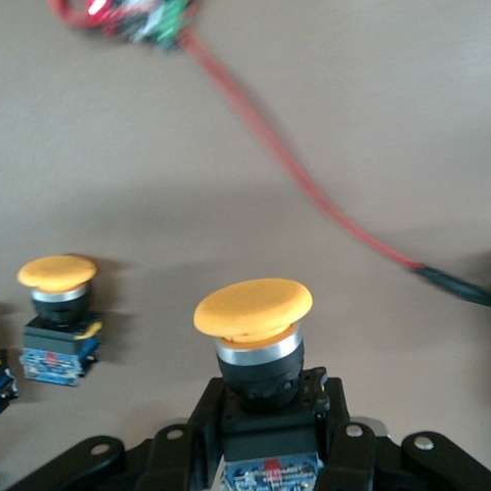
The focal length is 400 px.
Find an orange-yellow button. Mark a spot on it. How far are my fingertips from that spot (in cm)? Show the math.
Where the fingertips would meet: pixel (276, 399), depth ≈ 16.4 cm
Orange-yellow button: pixel (253, 311), depth ≈ 12.8 cm
Forward = object depth - fingertip depth = 12.8 - 16.4 = -3.6 cm
Right of the fingertips ≈ -0.5 cm
Down from the fingertips ≈ -4.2 cm
Straight-line distance = √(forward² + right² + down²) = √((-3.6)² + (-0.5)² + (-4.2)²) = 5.6 cm
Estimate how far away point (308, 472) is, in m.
0.134
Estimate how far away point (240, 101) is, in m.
0.226
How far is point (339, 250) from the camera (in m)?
0.249
